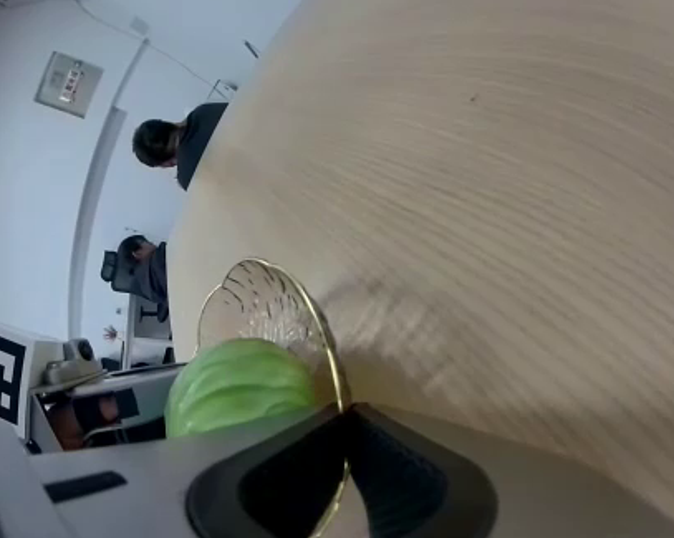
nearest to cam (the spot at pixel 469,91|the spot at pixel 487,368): The spot at pixel 487,368.
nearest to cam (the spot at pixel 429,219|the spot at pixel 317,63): The spot at pixel 429,219.
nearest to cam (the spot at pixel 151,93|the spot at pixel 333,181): The spot at pixel 333,181.
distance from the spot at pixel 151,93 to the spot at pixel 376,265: 293 cm.
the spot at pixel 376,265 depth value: 15 cm.
